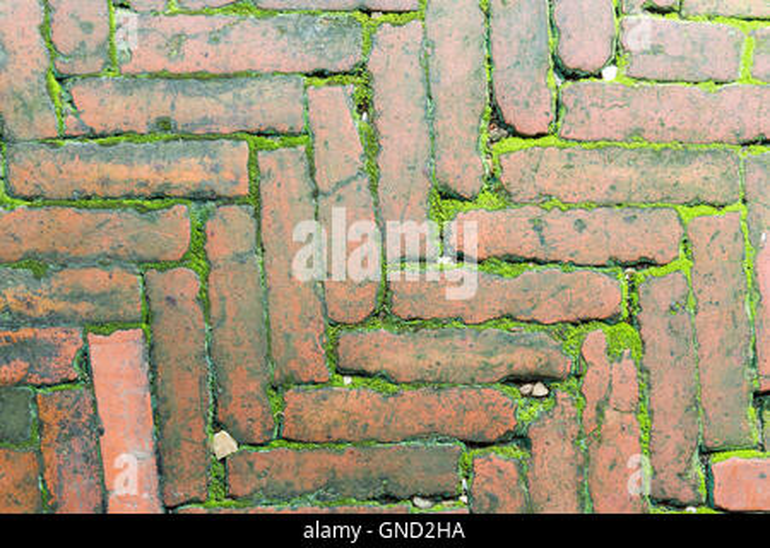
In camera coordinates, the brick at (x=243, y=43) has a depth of 651 millimeters.
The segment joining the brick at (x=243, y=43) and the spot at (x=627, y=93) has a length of 336 millimeters.
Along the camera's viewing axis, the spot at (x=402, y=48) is 654 millimeters out.
